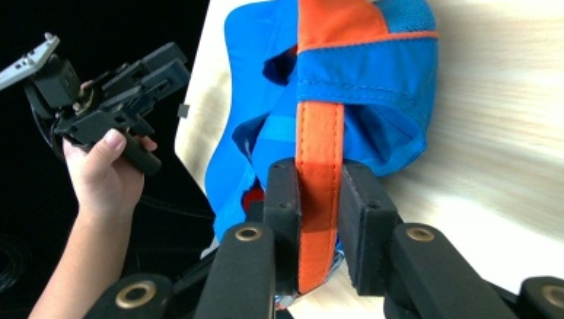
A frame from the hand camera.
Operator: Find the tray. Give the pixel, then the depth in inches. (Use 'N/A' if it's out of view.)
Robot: N/A
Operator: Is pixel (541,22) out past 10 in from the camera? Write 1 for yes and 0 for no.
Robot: 0
